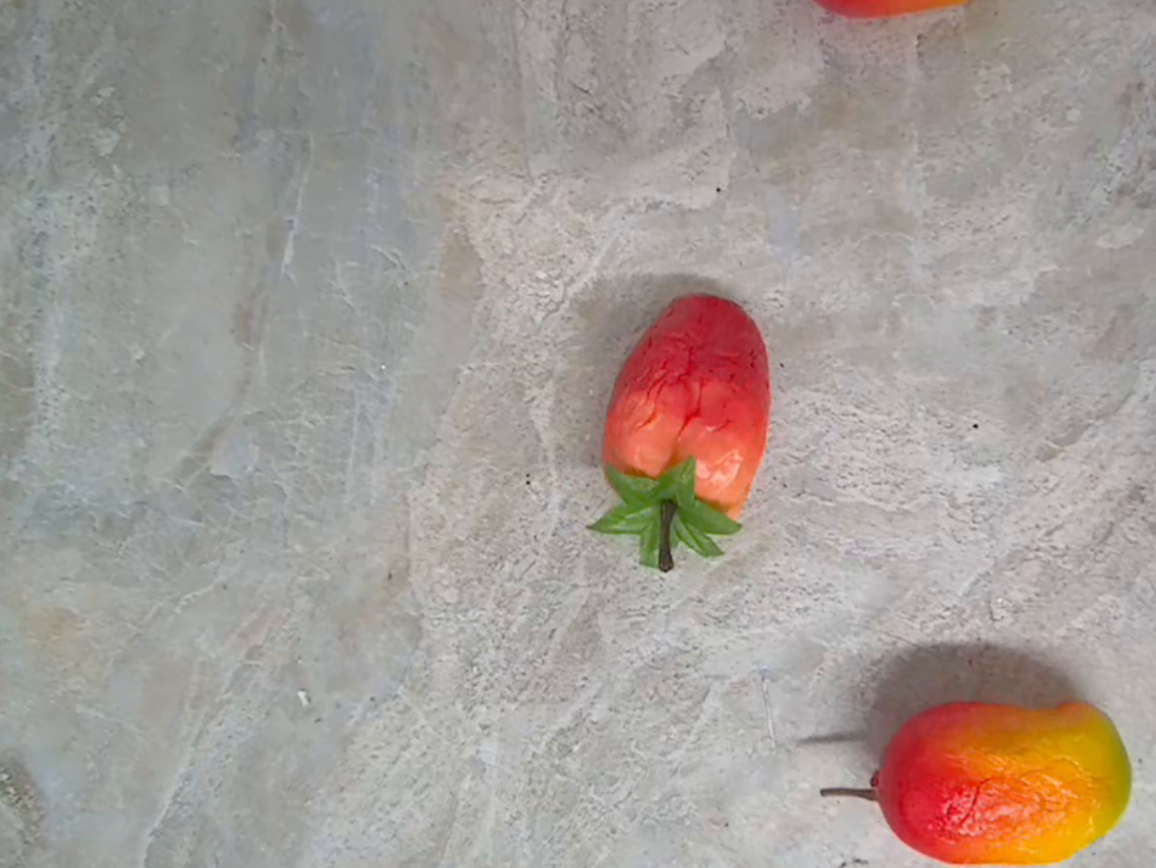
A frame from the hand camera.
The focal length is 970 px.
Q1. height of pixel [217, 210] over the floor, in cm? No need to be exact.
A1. 0 cm.

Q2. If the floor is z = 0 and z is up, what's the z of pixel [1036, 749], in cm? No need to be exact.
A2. 2 cm.

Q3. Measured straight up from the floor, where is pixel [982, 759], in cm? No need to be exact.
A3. 2 cm.

